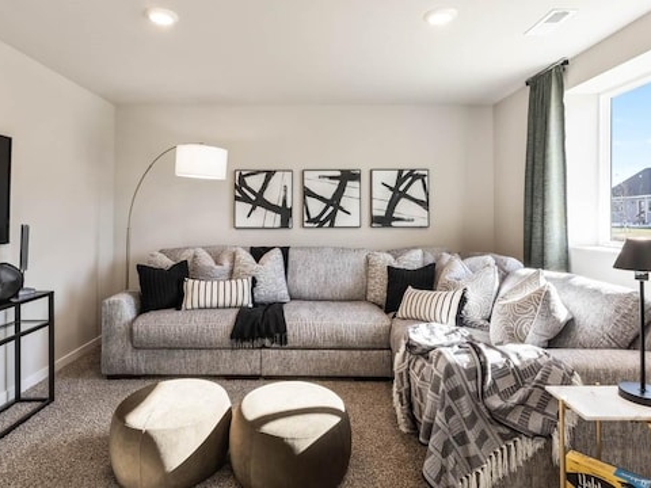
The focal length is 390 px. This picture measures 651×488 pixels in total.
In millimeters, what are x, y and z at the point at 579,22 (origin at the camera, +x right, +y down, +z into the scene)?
(1517, -1329, 2383)

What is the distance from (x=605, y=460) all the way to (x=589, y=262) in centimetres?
160

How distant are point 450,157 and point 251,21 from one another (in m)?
2.52

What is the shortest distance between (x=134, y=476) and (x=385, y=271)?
2.42 meters

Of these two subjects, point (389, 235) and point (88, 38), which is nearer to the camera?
point (88, 38)

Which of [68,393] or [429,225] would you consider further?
[429,225]

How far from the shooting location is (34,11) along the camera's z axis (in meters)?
2.09

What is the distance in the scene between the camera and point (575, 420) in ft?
5.32

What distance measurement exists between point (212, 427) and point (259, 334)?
1129 millimetres

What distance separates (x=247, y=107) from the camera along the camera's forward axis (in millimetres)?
3903

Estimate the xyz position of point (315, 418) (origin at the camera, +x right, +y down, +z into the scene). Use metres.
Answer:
(-0.05, 0.78, 1.73)

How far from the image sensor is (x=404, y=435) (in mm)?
2215

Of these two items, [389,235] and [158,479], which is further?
[389,235]

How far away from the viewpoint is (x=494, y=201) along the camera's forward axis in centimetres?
408

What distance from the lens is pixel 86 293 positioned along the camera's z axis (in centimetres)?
341

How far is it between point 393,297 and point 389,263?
1.25 feet

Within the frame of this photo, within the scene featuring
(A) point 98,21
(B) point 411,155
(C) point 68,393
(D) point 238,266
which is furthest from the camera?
(B) point 411,155

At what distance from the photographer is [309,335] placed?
115 inches

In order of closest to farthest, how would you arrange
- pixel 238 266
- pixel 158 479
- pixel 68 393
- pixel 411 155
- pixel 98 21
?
pixel 158 479
pixel 98 21
pixel 68 393
pixel 238 266
pixel 411 155

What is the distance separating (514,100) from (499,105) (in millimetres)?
286

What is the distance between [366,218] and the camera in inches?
157

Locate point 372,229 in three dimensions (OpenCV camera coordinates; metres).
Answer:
(0.47, -0.15, 4.00)

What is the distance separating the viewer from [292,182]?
3.93 m
